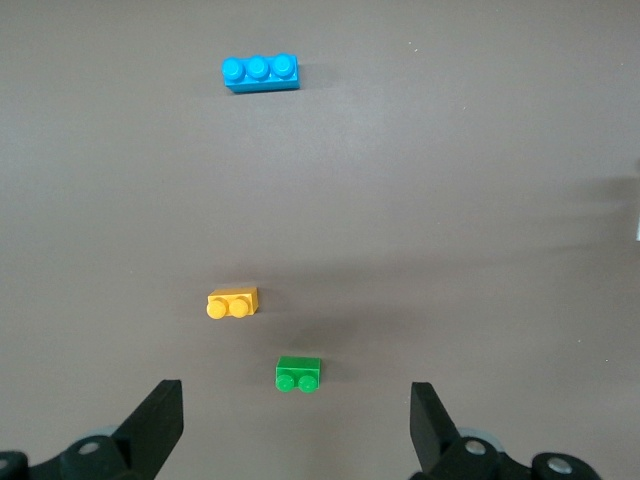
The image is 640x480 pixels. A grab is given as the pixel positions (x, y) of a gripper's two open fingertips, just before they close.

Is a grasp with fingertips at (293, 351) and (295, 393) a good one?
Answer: Yes

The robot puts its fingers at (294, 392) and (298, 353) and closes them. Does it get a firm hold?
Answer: Yes

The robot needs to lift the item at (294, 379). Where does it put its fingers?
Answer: [[271, 373], [326, 373]]

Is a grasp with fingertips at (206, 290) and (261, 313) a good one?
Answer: Yes

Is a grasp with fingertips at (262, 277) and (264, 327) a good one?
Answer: No

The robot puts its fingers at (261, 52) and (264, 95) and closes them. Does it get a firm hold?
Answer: Yes

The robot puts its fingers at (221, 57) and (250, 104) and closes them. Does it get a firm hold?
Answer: Yes

